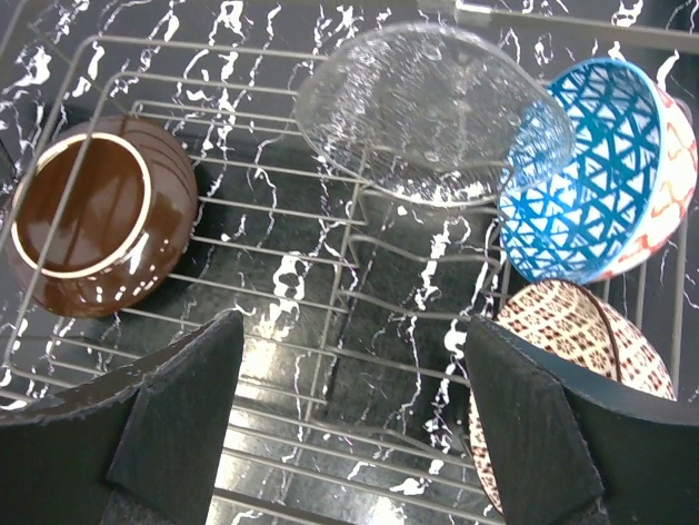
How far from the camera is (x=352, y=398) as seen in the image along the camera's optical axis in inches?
11.64

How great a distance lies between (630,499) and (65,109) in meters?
0.470

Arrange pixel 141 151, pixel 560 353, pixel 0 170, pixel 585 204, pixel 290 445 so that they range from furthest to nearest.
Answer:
pixel 0 170 > pixel 141 151 > pixel 290 445 > pixel 585 204 > pixel 560 353

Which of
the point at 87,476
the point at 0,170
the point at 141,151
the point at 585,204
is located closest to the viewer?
the point at 87,476

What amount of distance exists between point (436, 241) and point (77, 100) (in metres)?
0.339

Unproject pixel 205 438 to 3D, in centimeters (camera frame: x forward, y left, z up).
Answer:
(11.3, 3.8, -4.6)

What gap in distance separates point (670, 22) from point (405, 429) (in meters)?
0.368

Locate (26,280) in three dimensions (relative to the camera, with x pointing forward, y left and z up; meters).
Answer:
(0.309, 0.230, -0.013)

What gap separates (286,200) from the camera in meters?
0.337

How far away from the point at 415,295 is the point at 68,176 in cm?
26.8

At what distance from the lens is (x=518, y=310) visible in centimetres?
24.4

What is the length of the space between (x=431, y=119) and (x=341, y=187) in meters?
0.102

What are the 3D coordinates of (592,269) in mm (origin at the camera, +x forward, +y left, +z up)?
(209, -119, -3)

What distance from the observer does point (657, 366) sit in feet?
0.568

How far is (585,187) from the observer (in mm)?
269

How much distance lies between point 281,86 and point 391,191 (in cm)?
13.5

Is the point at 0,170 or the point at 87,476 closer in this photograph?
the point at 87,476

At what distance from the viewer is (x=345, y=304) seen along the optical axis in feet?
1.024

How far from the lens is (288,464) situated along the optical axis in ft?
0.947

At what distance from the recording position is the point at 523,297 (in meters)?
0.237

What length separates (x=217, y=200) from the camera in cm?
33.0

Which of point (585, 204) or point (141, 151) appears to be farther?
point (141, 151)

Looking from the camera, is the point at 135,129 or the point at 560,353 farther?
the point at 135,129
